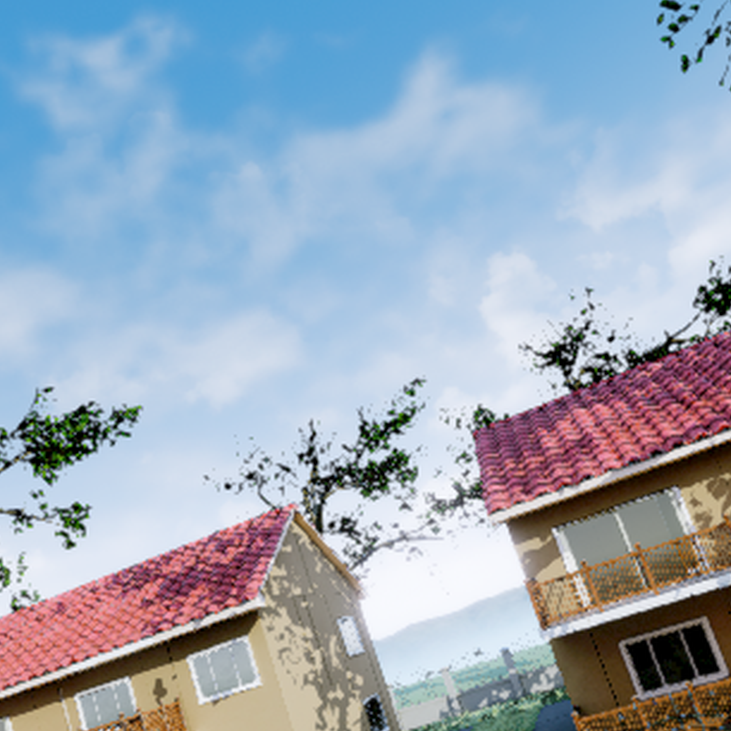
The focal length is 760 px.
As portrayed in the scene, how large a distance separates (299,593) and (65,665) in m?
7.45

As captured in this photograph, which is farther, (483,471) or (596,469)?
(483,471)

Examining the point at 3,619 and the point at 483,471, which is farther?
the point at 3,619

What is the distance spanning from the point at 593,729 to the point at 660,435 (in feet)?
23.6

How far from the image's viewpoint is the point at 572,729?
2372cm

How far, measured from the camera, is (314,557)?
26.5 meters

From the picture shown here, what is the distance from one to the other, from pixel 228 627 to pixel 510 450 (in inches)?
369

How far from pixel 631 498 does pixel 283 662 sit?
10220 mm

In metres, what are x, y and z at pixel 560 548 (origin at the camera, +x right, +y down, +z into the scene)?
(4.73, 4.65, 18.48)

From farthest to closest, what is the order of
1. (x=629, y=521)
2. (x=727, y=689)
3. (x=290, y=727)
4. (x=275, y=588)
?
(x=629, y=521)
(x=275, y=588)
(x=290, y=727)
(x=727, y=689)

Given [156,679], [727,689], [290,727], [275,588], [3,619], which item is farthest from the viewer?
[3,619]

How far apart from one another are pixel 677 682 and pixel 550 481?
216 inches

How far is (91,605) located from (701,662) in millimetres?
18762

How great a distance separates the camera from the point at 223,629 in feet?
66.4

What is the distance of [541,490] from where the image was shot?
18322mm

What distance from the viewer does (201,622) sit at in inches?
780

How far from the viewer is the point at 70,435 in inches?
1331

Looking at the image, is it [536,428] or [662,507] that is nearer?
[536,428]

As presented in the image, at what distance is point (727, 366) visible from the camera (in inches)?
831

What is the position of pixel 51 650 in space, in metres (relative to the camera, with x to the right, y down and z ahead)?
(-9.79, 8.96, 21.89)

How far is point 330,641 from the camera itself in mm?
24474

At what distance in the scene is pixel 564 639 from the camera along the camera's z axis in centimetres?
1786

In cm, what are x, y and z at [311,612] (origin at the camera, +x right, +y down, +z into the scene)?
(-179, 830, 2394)
